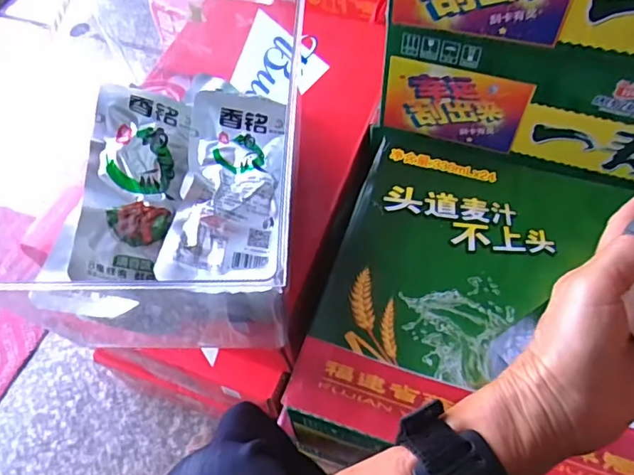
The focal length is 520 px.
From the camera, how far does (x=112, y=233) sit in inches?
13.87

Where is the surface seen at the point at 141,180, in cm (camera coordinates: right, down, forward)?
(-12.8, -4.1, 37.7)

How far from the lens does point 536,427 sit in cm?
22.9

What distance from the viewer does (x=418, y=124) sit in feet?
1.569

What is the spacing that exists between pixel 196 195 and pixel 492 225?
0.247m

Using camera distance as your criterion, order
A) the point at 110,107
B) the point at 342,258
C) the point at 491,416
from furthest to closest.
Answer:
the point at 342,258 → the point at 110,107 → the point at 491,416

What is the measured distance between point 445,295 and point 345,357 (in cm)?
9.5

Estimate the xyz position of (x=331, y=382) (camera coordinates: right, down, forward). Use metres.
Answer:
(0.010, 0.106, 0.376)

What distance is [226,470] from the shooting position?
26.3 centimetres

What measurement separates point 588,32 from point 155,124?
319 millimetres

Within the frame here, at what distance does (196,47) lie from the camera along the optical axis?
550 mm

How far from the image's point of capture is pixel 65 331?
0.783 metres

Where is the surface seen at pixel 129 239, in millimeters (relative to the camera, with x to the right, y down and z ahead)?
(-131, 2, 363)

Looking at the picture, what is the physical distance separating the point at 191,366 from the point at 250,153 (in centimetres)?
24.0

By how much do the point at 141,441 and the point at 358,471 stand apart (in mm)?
565

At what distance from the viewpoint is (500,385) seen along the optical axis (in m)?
0.242

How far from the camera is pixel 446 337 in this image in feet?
1.279

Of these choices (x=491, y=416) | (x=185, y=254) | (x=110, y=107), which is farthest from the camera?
(x=110, y=107)

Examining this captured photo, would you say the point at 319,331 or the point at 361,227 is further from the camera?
the point at 361,227

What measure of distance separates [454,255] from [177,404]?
478 mm

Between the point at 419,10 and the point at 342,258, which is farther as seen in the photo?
the point at 342,258

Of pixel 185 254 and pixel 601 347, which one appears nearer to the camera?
pixel 601 347

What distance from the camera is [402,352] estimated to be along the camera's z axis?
0.386 metres
